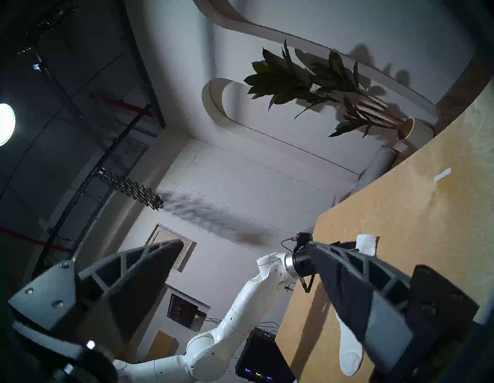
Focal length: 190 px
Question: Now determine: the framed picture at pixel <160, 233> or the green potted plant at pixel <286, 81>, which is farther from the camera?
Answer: The framed picture

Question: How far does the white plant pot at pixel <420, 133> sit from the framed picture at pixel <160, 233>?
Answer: 281.1 cm

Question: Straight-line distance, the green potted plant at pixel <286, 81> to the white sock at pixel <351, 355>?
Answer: 157.1 cm

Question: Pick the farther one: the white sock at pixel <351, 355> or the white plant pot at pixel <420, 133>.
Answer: The white plant pot

